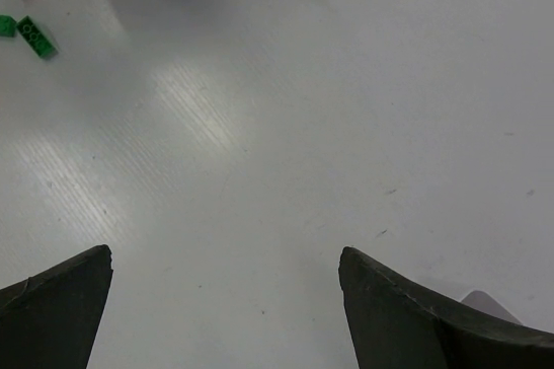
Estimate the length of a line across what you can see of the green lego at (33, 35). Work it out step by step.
True size ≈ 4.0 cm
Opposite edges: (21, 20), (49, 55)
Size in the image = √((49 - 21)² + (55 - 20)²) = 45 px
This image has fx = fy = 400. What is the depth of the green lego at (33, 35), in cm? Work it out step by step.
Distance = focal length × true size / size in the image = 400 × 4.0 / 45 = 35.6 cm
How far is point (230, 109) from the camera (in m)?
0.351
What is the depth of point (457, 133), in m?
0.345
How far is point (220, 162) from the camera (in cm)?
34.9
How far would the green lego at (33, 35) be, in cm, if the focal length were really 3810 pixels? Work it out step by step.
Distance = focal length × true size / size in the image = 3810 × 4.0 / 45 = 338.7 cm
